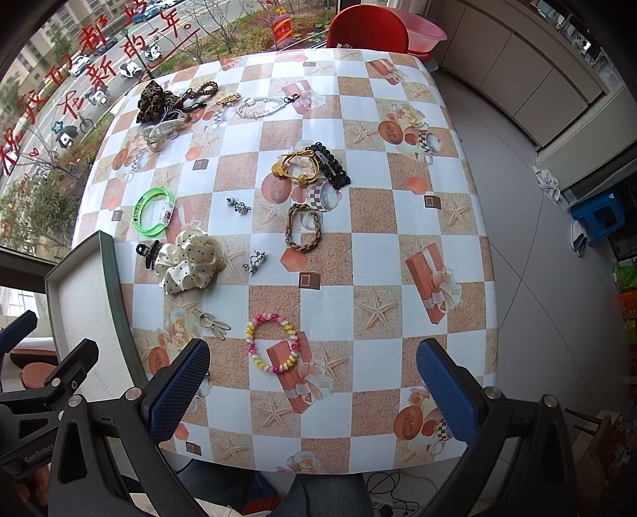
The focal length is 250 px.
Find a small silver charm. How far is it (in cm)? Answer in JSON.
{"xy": [259, 255], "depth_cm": 29.9}
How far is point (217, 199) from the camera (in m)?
0.317
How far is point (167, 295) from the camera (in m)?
0.296
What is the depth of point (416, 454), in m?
0.248
